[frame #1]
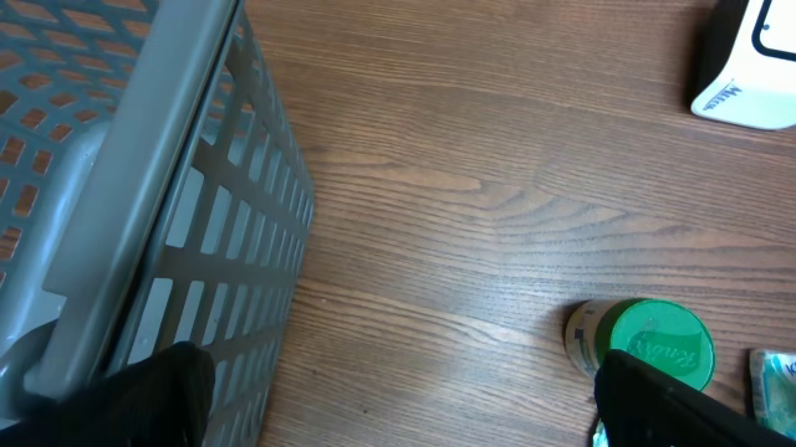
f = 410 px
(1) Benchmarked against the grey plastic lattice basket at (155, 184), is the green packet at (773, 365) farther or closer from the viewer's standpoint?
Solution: farther
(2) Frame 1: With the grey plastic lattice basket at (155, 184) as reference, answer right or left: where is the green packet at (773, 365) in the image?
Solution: right
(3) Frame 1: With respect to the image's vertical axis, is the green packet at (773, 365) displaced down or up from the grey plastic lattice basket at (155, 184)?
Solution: down
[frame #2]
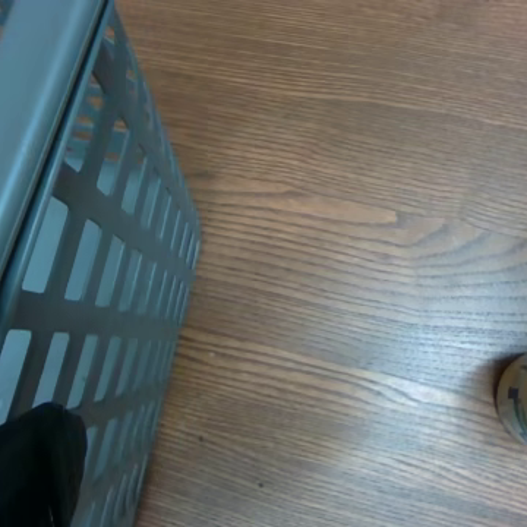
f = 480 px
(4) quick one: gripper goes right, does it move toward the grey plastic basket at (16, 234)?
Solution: no
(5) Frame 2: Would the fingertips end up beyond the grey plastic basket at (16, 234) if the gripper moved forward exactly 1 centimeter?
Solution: no
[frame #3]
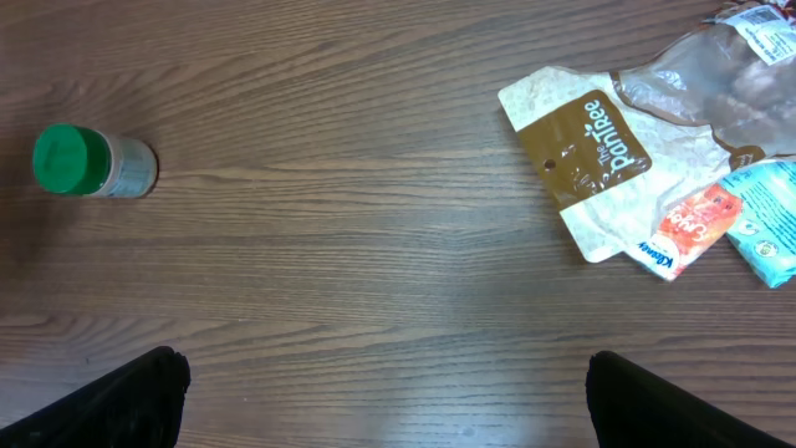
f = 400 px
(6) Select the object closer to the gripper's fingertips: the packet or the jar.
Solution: the packet
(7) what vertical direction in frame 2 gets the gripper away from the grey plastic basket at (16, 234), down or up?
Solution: down
